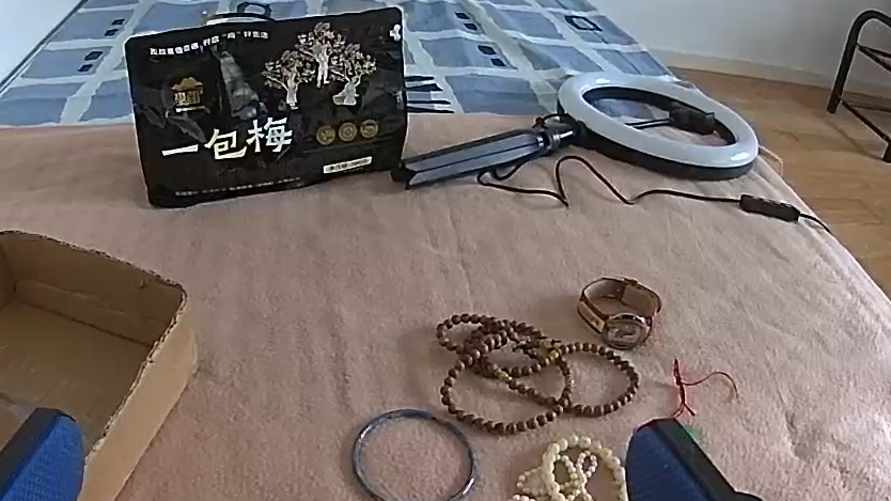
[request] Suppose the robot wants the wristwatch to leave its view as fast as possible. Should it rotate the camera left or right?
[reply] Left.
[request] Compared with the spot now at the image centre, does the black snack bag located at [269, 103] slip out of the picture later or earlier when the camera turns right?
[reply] Earlier.
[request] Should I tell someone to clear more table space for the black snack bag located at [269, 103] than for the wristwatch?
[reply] Yes.
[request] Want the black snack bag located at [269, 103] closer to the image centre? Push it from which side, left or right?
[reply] Left.
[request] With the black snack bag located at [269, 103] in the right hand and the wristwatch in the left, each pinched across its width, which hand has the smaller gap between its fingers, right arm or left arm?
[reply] Left arm.
